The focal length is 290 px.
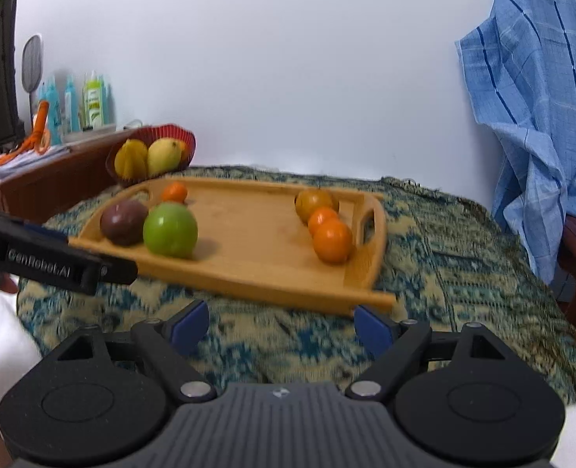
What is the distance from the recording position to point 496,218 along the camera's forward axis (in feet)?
1.97

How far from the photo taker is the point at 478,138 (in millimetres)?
601

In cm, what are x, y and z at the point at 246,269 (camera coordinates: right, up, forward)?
(-4.0, -3.4, 28.3)

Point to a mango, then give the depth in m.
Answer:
(163, 154), 0.548 m

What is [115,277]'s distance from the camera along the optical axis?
0.547 ft

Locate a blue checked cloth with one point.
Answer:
(539,102)

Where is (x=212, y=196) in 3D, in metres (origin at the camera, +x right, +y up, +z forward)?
(-0.123, 0.060, 0.460)

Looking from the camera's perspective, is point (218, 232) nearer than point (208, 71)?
Yes

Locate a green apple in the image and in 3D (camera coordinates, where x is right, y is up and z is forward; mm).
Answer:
(170, 230), at (-111, 3, 262)

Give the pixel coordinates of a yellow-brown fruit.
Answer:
(314, 203)

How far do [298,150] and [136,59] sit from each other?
616 millimetres

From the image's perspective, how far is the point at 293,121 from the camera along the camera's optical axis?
71.1cm

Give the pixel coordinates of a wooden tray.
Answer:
(269, 275)

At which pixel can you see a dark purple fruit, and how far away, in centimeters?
[123,222], 29.9 centimeters

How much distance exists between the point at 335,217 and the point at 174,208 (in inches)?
6.66

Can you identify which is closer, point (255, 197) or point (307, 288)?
point (307, 288)

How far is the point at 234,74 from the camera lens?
0.69 metres

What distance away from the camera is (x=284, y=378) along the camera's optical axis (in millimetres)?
186

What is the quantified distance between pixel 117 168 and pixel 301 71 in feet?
1.62

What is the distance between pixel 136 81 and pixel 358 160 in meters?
0.73

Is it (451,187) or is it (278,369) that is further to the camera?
(451,187)

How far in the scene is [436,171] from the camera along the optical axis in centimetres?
66.9

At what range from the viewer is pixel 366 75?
61.9 centimetres
